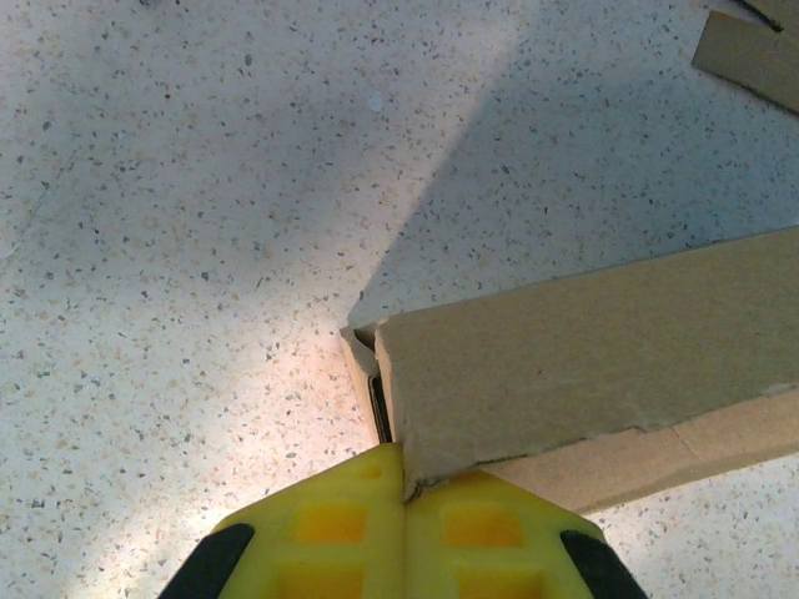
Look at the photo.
Depth aside, aligning with the cardboard near (755, 55) needs a move of 7.5 in to the right and 2.8 in up.
